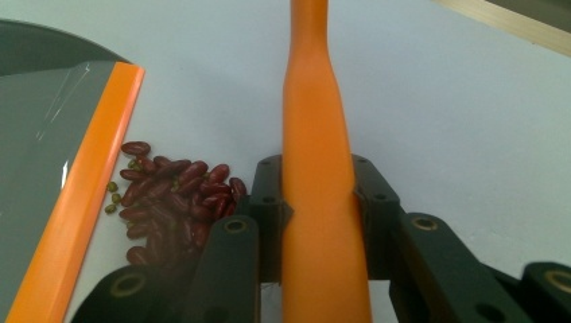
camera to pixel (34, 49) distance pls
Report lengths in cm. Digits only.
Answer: 18.6
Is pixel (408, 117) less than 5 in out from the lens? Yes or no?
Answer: no
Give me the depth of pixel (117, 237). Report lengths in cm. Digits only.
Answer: 13.6
